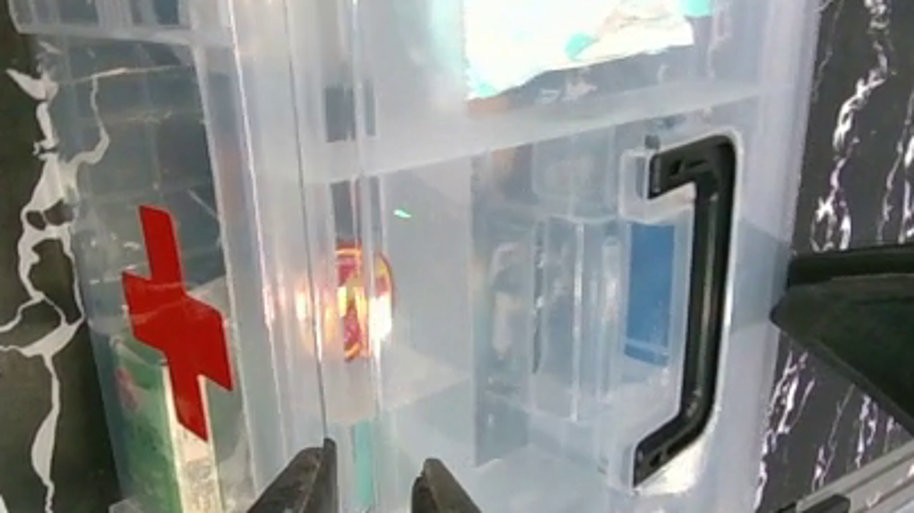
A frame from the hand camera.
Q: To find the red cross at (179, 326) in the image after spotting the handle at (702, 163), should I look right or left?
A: Left.
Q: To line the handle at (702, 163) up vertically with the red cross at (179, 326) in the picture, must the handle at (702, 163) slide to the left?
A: Yes.
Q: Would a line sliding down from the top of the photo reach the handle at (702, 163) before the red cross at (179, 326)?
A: Yes.
